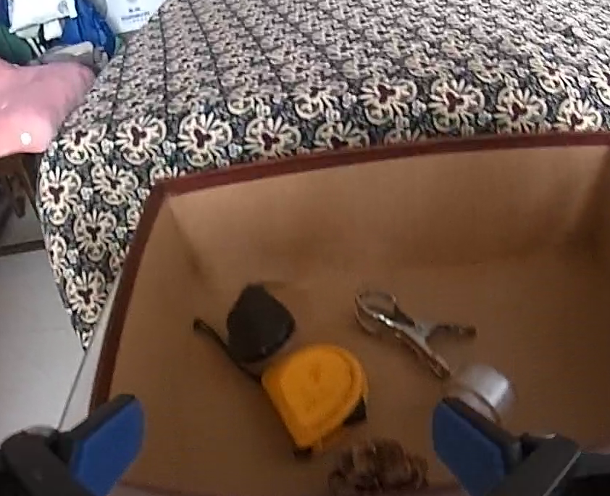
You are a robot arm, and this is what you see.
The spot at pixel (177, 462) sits 28 centimeters from the camera.
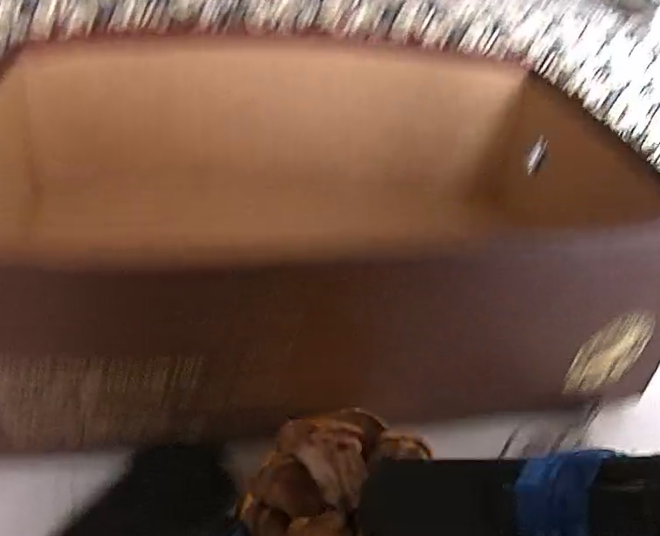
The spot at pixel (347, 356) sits 22 centimeters from the camera.
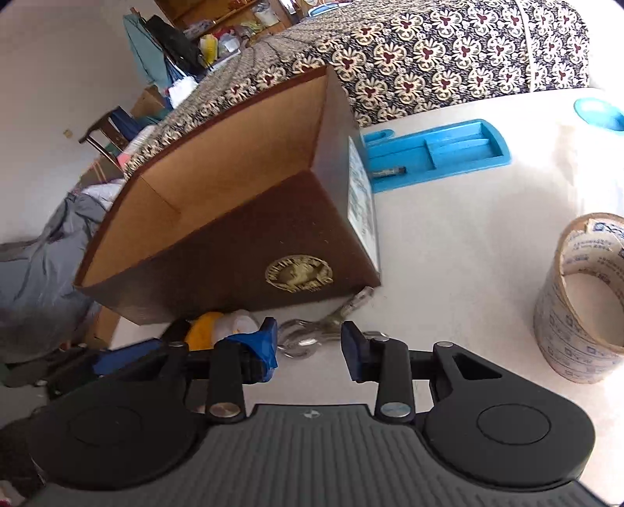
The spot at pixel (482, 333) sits 16 centimeters from the camera.
